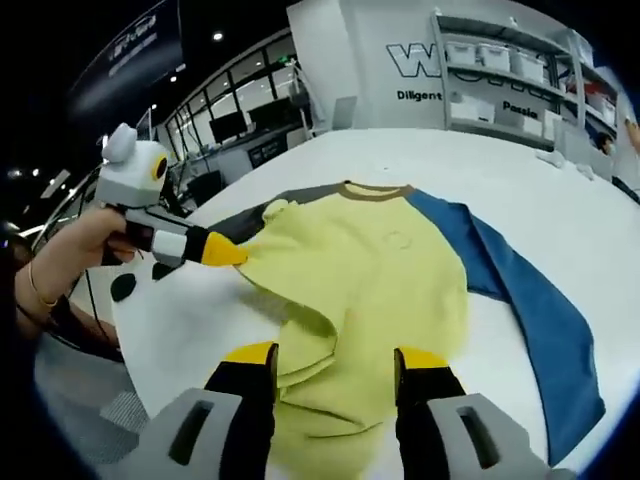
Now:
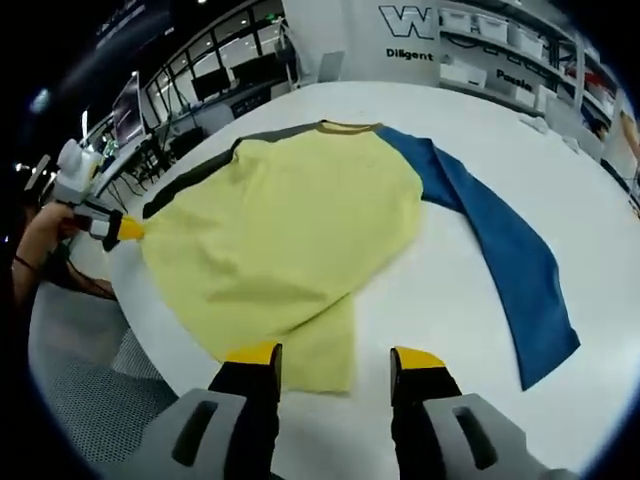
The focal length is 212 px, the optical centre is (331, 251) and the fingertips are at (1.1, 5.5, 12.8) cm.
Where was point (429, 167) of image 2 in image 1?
[468, 243]
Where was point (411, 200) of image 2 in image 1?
[456, 293]
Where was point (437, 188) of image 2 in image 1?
[480, 272]
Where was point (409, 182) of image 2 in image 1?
[450, 266]
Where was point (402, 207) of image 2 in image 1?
[446, 305]
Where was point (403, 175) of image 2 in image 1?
[443, 256]
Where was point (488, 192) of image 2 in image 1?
[530, 268]
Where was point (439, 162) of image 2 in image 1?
[479, 236]
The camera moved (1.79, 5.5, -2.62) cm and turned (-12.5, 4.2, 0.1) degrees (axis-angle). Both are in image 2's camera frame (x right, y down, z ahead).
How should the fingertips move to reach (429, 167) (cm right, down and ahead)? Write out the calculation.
Same point in image 1: (468, 243)
Lens distortion: too large to triangulate
Depth ~ 24.6 cm
Right of the camera ~ 13.1 cm
Down from the camera ~ -11.2 cm
Offset = (right, down, depth) - fingertips = (13.1, -11.2, 24.6) - (1.1, 5.5, 12.8) = (12.0, -16.7, 11.8) cm
Would closing now pinch that exact spot? no
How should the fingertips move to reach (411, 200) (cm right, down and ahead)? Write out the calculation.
Same point in image 1: (456, 293)
Lens distortion: too large to triangulate
Depth ~ 20.1 cm
Right of the camera ~ 8.1 cm
Down from the camera ~ -5.2 cm
Offset = (right, down, depth) - fingertips = (8.1, -5.2, 20.1) - (1.1, 5.5, 12.8) = (7.0, -10.7, 7.3) cm
Would closing now pinch that exact spot? no
